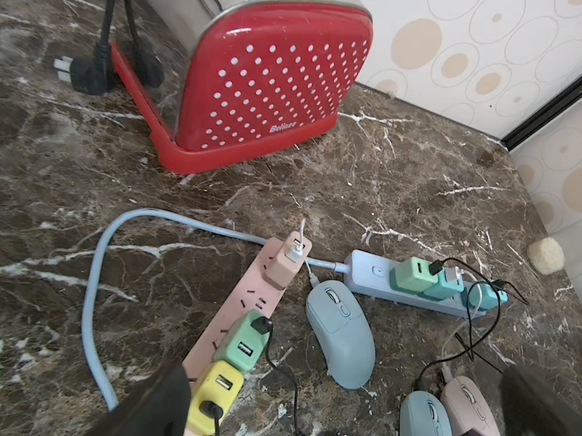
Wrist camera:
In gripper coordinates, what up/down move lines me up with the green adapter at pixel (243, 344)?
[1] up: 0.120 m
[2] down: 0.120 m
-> [2]
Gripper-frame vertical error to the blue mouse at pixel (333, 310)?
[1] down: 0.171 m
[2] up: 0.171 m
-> [1]
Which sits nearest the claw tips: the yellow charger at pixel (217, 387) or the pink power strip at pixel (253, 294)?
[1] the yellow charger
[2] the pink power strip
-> [1]
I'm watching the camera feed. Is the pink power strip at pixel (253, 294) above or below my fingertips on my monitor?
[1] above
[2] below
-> [1]
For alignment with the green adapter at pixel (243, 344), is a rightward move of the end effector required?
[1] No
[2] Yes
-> [1]
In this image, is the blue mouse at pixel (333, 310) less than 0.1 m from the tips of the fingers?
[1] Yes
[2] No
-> [2]
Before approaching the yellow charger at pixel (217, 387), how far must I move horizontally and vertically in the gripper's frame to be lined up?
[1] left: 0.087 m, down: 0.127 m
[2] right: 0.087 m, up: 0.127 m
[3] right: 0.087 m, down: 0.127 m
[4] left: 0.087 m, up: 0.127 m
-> [1]
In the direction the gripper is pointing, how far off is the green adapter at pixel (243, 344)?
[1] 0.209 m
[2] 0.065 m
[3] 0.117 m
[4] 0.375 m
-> [3]
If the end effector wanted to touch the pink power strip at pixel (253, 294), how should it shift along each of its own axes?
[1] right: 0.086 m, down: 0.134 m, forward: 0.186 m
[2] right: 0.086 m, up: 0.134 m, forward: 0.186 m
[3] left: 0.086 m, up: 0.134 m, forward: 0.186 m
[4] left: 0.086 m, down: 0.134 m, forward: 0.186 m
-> [4]
